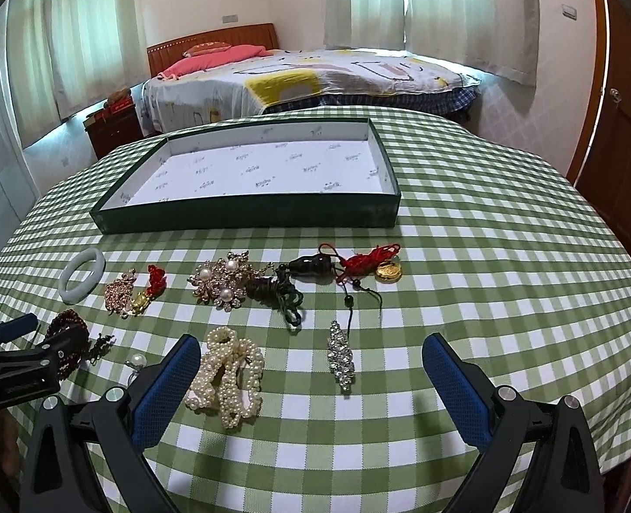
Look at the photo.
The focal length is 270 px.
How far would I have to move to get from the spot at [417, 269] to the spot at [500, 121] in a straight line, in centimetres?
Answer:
167.1 centimetres.
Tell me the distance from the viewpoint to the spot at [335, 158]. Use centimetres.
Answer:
32.5 centimetres.
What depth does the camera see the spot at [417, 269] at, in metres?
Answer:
0.195 metres.
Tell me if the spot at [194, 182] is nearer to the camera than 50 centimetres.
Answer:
Yes.
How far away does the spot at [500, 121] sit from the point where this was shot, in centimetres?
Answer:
119.0 centimetres.
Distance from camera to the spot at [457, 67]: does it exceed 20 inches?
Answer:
Yes.
